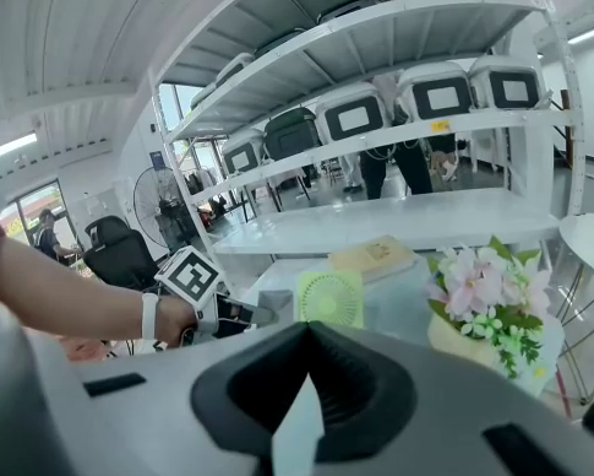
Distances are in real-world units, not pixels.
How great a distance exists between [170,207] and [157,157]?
306.3 centimetres

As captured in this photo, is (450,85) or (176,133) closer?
(450,85)

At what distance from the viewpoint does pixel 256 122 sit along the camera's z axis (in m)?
1.28

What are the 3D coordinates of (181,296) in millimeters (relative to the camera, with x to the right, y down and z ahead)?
(-154, 78, 223)

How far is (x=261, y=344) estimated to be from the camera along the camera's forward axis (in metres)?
0.08

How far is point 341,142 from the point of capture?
583 millimetres

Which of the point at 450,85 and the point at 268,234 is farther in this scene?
the point at 268,234

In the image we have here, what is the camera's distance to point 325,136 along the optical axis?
77.1 centimetres

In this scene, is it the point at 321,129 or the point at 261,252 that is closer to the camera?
the point at 321,129

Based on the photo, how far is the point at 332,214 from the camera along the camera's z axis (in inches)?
45.35

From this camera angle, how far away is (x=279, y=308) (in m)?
0.34

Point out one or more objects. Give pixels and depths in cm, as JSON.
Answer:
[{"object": "fan", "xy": [328, 296], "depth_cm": 34.5}]

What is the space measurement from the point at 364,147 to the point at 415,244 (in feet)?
1.32

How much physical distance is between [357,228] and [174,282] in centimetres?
77.7

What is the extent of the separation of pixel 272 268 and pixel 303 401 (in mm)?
1505

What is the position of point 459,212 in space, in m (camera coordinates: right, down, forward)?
(0.758, -0.111, 0.677)

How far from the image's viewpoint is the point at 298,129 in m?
0.83

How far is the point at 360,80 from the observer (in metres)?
0.86
